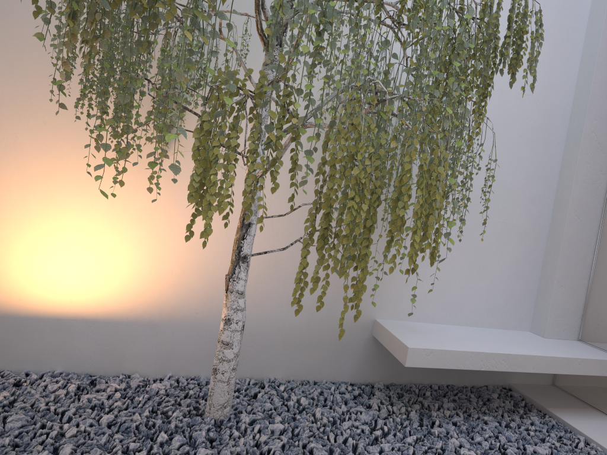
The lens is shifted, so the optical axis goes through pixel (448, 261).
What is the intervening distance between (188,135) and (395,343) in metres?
1.58

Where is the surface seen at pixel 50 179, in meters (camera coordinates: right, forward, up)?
(-1.94, 2.45, 0.40)

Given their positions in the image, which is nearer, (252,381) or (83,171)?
(83,171)

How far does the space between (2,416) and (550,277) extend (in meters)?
2.96

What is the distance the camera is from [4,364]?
2.46 meters

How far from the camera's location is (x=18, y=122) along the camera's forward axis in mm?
2381

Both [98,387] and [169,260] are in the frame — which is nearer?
[98,387]

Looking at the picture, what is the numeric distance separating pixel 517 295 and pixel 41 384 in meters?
2.72

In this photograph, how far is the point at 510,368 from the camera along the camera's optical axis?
2.78 metres

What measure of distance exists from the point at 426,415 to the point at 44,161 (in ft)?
7.70

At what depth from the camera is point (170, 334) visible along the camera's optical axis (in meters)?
2.73

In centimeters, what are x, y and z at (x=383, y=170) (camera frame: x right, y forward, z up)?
(-21, 172, 31)

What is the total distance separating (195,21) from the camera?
5.15 ft

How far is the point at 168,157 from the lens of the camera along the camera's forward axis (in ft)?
7.76

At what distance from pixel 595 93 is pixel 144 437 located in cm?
318

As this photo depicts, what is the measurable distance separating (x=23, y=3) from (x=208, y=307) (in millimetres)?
1685

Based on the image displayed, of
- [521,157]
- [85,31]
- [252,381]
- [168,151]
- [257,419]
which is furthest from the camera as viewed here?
[521,157]

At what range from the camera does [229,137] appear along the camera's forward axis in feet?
4.73

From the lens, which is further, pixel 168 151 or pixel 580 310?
pixel 580 310

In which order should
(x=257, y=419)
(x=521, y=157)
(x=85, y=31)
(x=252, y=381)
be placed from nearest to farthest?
(x=85, y=31)
(x=257, y=419)
(x=252, y=381)
(x=521, y=157)

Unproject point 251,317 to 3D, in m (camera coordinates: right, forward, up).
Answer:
(-1.10, 2.88, -0.33)

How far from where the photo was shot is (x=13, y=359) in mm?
2477

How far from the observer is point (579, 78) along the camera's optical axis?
350 centimetres
